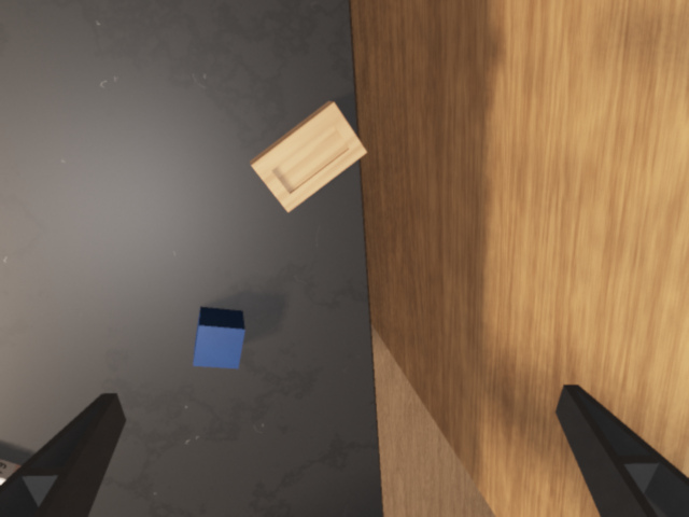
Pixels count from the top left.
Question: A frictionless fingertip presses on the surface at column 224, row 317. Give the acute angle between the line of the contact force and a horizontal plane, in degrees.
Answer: 0

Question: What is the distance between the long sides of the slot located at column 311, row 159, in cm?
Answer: 2

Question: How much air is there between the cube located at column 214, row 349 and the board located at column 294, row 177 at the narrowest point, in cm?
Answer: 8

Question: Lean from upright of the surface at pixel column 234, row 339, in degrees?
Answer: 90

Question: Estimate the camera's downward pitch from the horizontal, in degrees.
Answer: 66

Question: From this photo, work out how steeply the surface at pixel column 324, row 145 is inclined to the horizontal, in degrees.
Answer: 0

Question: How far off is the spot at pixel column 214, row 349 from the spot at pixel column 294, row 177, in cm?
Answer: 12

